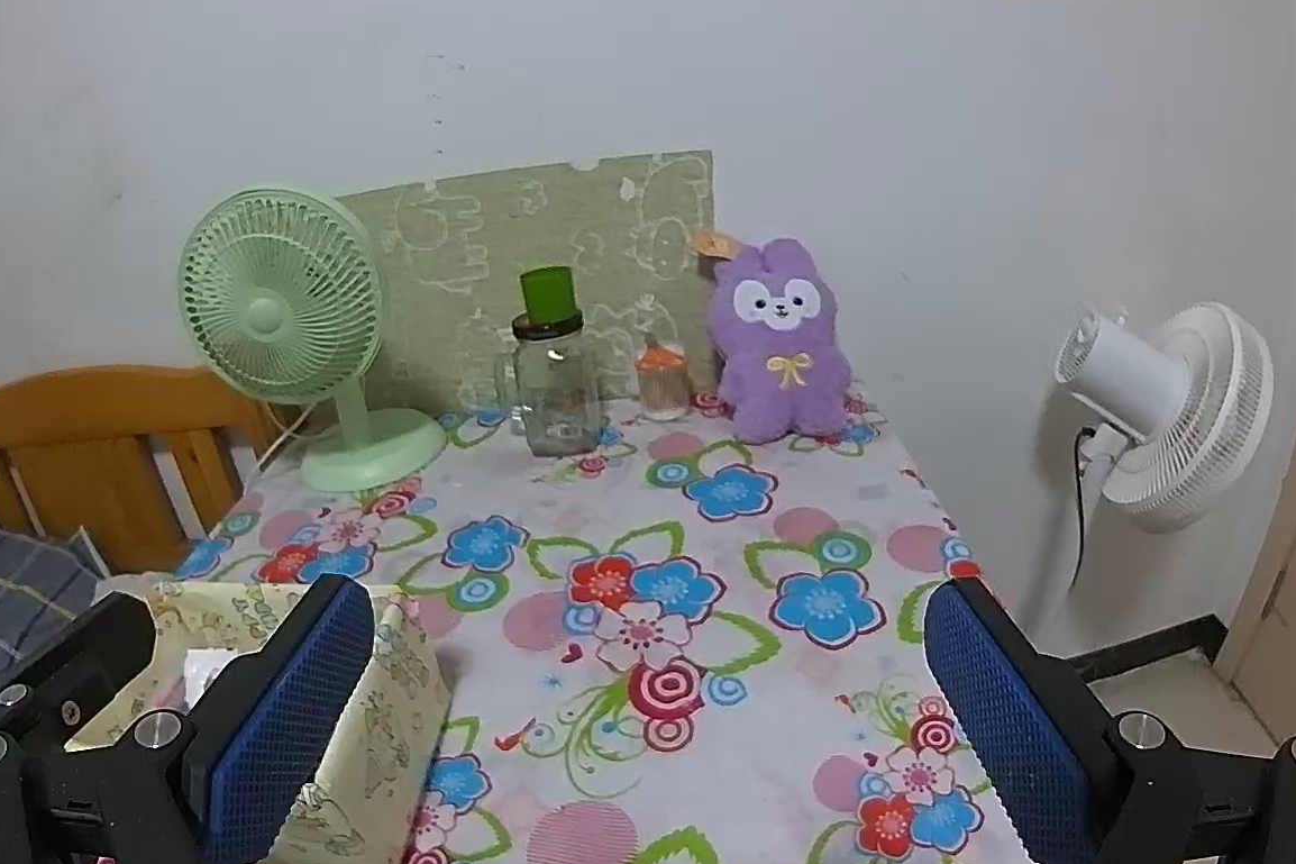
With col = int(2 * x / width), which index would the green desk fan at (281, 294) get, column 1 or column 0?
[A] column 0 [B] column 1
A
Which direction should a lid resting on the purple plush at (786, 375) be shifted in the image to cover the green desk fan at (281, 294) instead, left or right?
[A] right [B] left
B
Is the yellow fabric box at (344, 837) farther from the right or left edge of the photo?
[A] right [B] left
A
